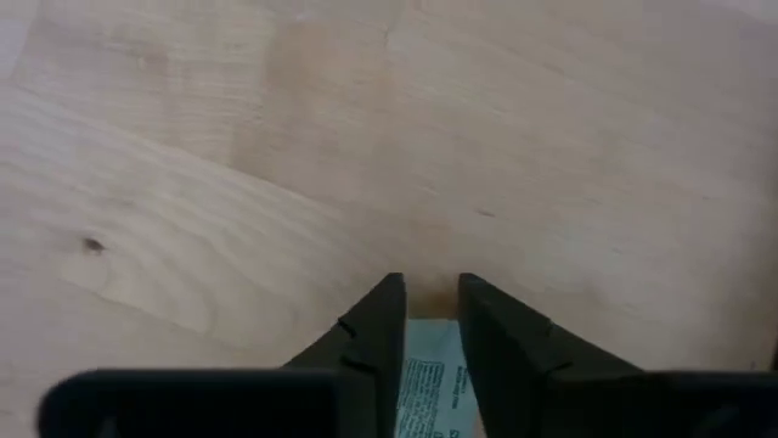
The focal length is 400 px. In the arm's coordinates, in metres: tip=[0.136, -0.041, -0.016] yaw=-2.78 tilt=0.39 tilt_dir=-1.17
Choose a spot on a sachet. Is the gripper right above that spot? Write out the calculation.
Sachet: pixel (428, 383)
Going straight down, the gripper lands at: (429, 290)
Offset right in the picture ≈ -0.001 m
Offset up in the picture ≈ -0.024 m
Picture right, in the arm's axes = (cos(yaw), sin(yaw)) = (cos(-2.78), sin(-2.78)) = (-0.935, -0.354)
Picture up, in the arm's axes = (-sin(yaw), cos(yaw)) = (0.354, -0.935)
Move = offset right · picture right + offset up · picture up = -0.001 · (-0.935, -0.354) + (-0.024) · (0.354, -0.935) = (-0.008, 0.023) m
New position = tip + move = (0.136, -0.041) + (-0.008, 0.023) = (0.128, -0.018) m
Distance to move = √((-0.008)² + 0.023²) = 0.024 m
Lined up (within 0.02 m)? 0.024 ≥ 0.02, so no
